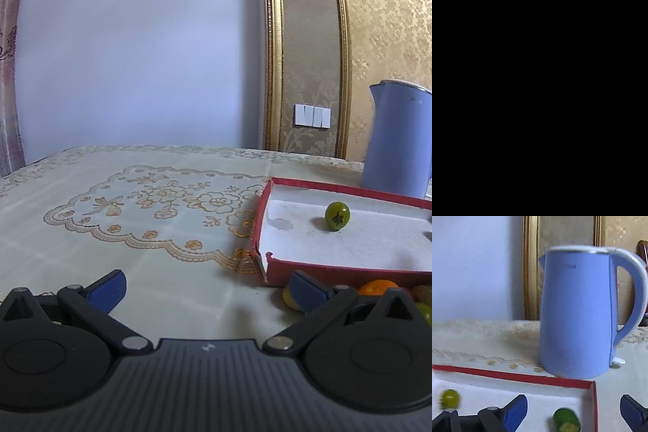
Operator: dist the box located at 595,412 to the blue electric kettle located at 576,314?
Robot: 6.3 in.
Operator: dist the spot at pixel 462,390 to the spot at pixel 572,249?
Robot: 11.8 in.
Operator: dist the spot at pixel 530,310 to the spot at pixel 525,369?
Robot: 25.6 in.
Operator: dist the spot at pixel 543,417 to the spot at pixel 558,355?
Robot: 4.8 in.
Operator: What distance is the blue electric kettle located at 576,314 from the camera at?
Robot: 12.4 in.
